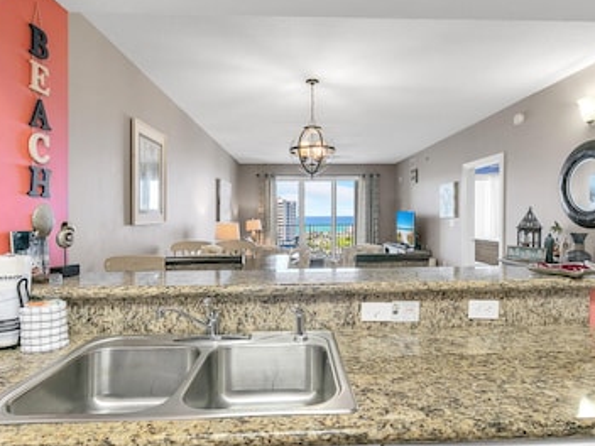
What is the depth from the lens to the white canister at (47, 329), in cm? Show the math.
Edge pixels: (44, 299), (44, 353)
Actual size across the view ≈ 15.1 cm
Apparent size = 353 − 299 = 54 px
Focal length ≈ 550 px
Depth = focal length × actual size ÷ apparent size = 550 × 15.1 ÷ 54 = 153.8 cm
